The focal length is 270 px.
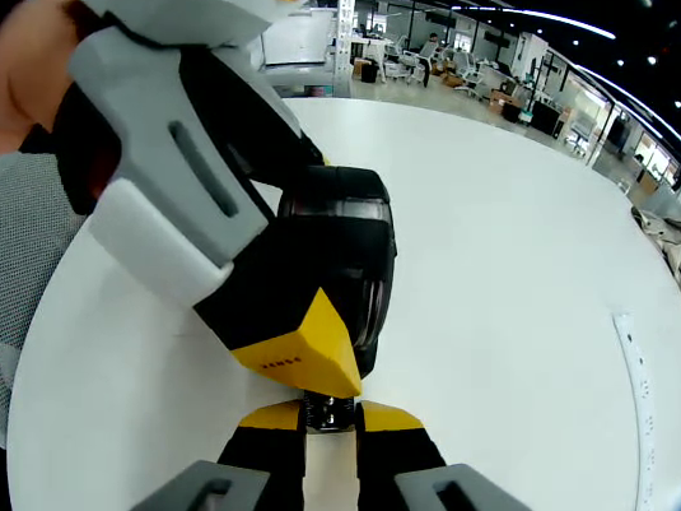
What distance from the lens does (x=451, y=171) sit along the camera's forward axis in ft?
0.942

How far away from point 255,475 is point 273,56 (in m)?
1.196

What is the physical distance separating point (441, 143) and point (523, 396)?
32.9cm

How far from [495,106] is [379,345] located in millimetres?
4783

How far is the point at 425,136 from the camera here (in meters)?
0.349

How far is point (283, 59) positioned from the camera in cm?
86.3

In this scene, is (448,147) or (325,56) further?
(325,56)

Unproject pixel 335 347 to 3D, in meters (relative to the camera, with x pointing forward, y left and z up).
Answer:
(0.074, 0.001, -0.026)

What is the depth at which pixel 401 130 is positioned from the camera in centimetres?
35.5

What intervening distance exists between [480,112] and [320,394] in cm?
432.5

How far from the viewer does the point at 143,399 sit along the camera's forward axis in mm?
108

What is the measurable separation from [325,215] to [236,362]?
0.098 meters

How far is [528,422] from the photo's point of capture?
0.372 ft

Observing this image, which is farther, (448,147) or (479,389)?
(448,147)

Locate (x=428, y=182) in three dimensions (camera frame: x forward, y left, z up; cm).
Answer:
(26.3, -9.1, 7.6)

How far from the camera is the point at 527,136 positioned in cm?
288.9

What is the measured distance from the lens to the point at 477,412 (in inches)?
4.75

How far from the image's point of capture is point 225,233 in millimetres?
53

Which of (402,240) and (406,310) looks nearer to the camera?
(406,310)

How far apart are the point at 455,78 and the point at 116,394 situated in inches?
214.49

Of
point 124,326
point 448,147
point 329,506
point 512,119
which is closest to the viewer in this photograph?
point 329,506

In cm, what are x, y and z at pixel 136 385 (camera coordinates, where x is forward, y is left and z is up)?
(11.3, 12.2, -7.5)

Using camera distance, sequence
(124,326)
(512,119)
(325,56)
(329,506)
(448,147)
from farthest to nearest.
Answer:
1. (512,119)
2. (325,56)
3. (448,147)
4. (124,326)
5. (329,506)
